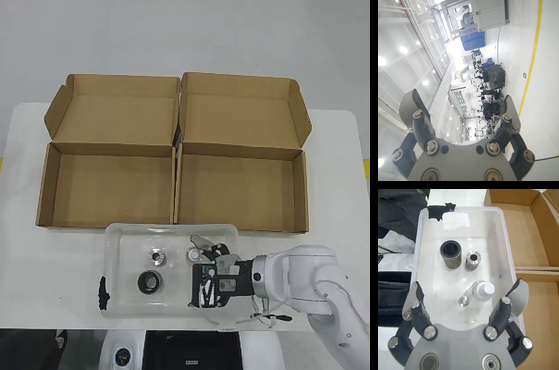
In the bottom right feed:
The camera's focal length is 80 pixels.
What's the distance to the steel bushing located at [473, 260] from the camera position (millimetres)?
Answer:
213 mm
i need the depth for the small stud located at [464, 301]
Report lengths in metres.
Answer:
0.187 m
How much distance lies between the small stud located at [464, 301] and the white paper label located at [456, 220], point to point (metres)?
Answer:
0.210 m
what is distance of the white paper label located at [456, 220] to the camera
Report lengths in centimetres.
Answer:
20.8 cm
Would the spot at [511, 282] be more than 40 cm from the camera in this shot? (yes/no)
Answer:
no
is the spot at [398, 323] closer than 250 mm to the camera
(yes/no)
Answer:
no
